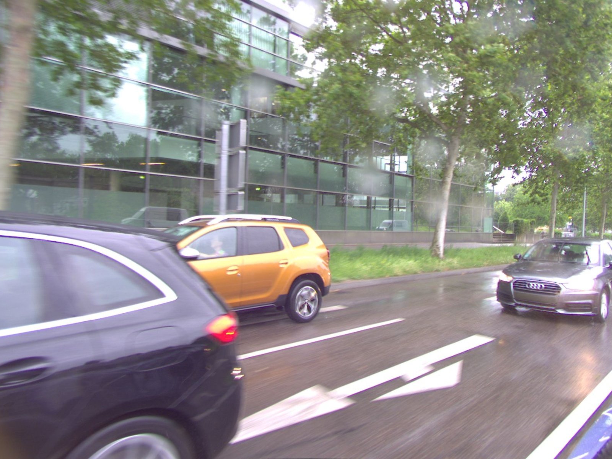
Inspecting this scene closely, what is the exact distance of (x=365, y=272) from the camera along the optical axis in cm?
1102

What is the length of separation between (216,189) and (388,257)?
285 inches

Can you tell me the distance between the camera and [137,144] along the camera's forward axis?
18.5 metres

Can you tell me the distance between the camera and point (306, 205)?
74.0 meters

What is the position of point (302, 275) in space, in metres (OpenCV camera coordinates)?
(-0.05, 0.72, 6.24)

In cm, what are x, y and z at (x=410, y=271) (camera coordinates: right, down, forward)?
(340, 129, 1225)

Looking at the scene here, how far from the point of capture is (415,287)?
32.9 feet

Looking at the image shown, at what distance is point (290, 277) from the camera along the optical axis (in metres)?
5.93

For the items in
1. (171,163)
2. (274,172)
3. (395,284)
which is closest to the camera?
(395,284)

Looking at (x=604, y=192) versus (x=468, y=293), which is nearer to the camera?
(x=468, y=293)

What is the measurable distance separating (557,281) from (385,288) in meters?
4.42

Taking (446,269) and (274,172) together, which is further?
(274,172)

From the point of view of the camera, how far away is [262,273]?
560cm

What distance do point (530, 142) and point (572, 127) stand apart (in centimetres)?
567

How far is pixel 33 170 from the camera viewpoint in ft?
48.3

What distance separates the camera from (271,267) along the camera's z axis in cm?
566

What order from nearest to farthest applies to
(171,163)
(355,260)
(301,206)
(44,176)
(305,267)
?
(305,267) → (355,260) → (44,176) → (171,163) → (301,206)

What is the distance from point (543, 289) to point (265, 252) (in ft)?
15.8

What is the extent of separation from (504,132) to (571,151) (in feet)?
21.6

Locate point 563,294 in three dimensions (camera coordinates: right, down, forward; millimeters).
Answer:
(4306, 1039, 6284)

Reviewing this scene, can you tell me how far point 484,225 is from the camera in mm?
38817

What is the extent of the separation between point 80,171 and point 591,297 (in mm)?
17217

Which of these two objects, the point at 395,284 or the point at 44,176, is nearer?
the point at 395,284
